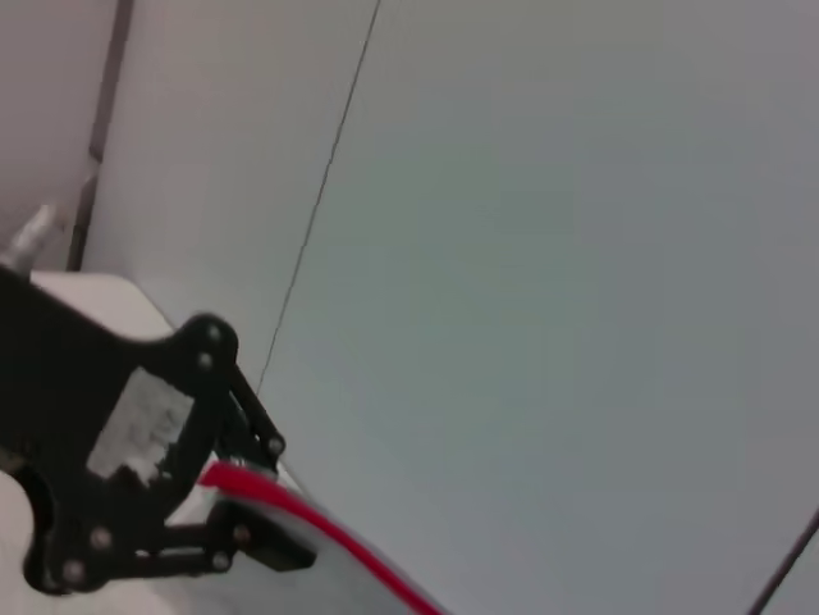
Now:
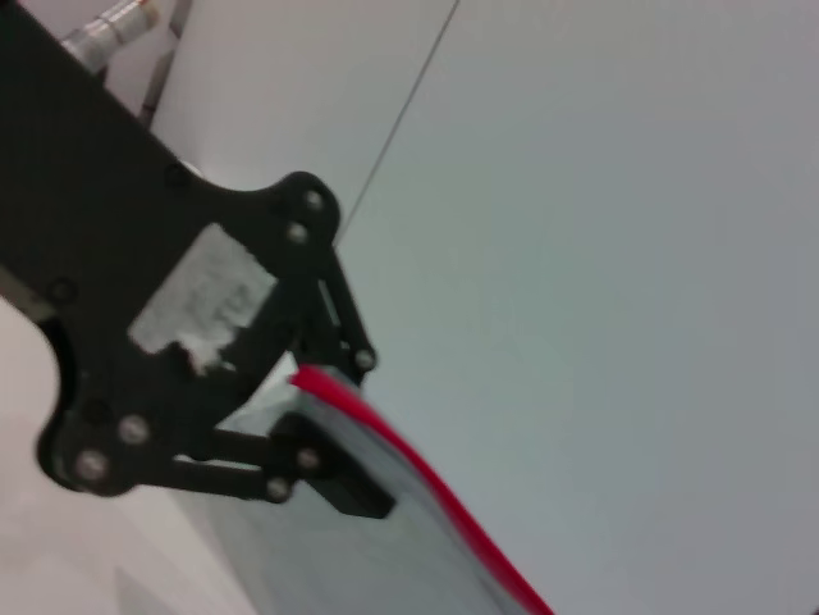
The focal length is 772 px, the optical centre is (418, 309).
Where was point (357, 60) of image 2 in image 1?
[269, 169]
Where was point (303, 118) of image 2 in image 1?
[227, 227]
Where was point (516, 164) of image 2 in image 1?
[425, 249]
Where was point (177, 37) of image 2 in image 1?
[98, 162]
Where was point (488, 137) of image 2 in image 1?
[396, 227]
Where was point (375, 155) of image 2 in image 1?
[298, 254]
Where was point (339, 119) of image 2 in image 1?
[260, 224]
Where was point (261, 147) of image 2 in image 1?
[191, 259]
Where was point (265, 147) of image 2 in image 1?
[195, 258]
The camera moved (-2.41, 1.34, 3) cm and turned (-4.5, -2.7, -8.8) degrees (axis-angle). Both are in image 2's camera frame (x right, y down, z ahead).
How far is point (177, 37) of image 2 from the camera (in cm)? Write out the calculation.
Same point in image 1: (98, 162)
Lens distortion: small
With the camera's turn undone = (98, 162) rotated by (4.5, 2.7, 8.8) degrees = (164, 56)
Shift in y = 56 - 37 = 19 px
Pixels from centre = 56 - 309 = -253 px
Depth = (focal length * move down - pixels from centre * move ahead) / shift = (772 * 1.34 - (-253) * 3) / 19 = (1034.48 - (-759)) / 19 = 1793.48 / 19 = 94.4 cm
